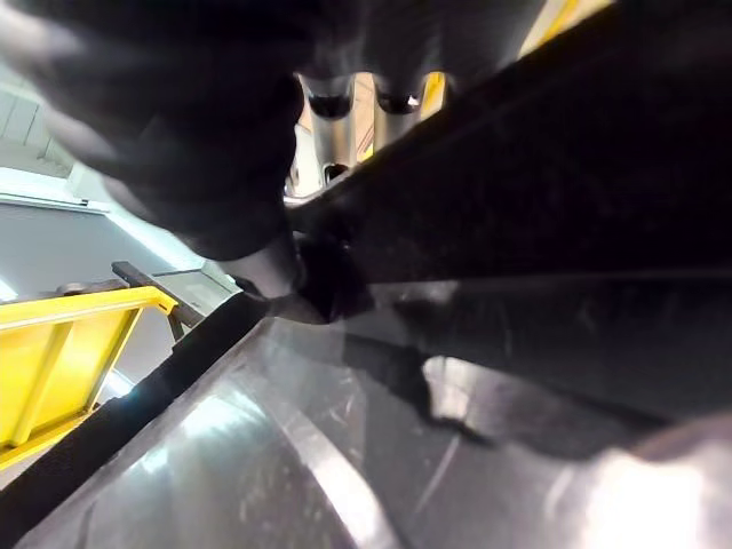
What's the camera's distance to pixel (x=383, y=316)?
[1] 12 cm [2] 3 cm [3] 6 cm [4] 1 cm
1
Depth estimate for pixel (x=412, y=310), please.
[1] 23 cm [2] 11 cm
2
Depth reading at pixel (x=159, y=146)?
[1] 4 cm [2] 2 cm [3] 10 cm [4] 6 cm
4
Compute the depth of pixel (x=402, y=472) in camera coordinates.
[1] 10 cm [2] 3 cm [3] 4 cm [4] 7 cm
1
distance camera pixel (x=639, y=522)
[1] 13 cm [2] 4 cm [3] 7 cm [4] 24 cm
3
